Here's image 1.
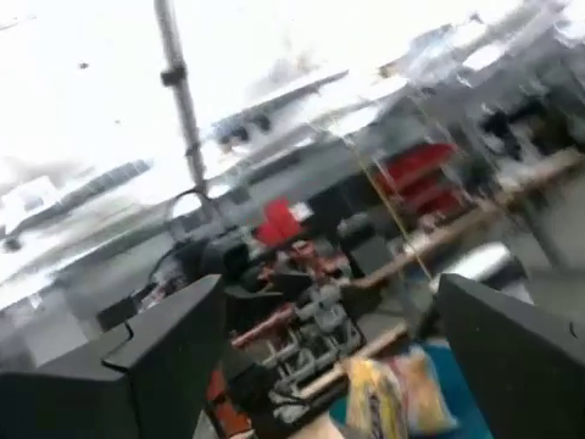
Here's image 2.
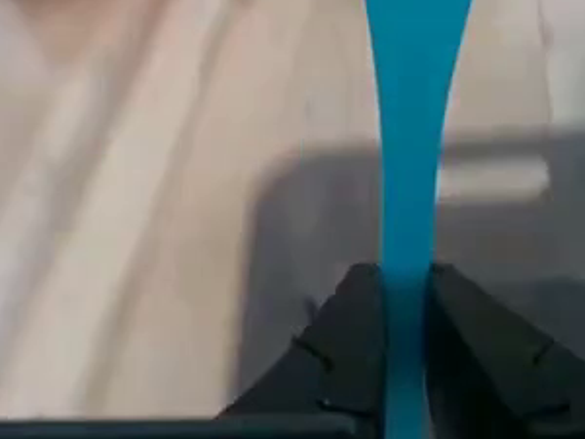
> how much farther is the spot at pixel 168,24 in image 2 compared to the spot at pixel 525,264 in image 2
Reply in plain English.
Relative to the camera, the spot at pixel 168,24 in image 2 is deeper than the spot at pixel 525,264 in image 2 by 0.17 metres.
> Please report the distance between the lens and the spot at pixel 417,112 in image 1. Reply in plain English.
From the lens, the spot at pixel 417,112 in image 1 is about 4.63 metres away.
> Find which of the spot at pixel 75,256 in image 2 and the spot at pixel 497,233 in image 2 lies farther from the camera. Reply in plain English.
Given the spot at pixel 75,256 in image 2 and the spot at pixel 497,233 in image 2, the farther one from the lens is the spot at pixel 75,256 in image 2.
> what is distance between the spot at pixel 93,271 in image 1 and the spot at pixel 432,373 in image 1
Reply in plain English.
distance from the spot at pixel 93,271 in image 1 to the spot at pixel 432,373 in image 1 is roughly 4.12 metres
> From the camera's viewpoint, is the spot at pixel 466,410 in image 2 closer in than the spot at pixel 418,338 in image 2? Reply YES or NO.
YES.
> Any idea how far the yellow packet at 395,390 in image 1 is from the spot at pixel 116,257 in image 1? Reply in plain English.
A string stretched from the yellow packet at 395,390 in image 1 to the spot at pixel 116,257 in image 1 would measure 4.07 metres.
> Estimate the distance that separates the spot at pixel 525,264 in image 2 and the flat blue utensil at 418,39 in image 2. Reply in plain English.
In the real scene, the spot at pixel 525,264 in image 2 and the flat blue utensil at 418,39 in image 2 are separated by 0.18 metres, point to point.
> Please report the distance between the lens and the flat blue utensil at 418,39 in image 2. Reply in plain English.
The camera is separated from the flat blue utensil at 418,39 in image 2 by 0.08 metres.
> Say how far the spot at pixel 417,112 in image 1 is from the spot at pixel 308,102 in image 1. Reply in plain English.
distance from the spot at pixel 417,112 in image 1 to the spot at pixel 308,102 in image 1 is roughly 1.34 metres
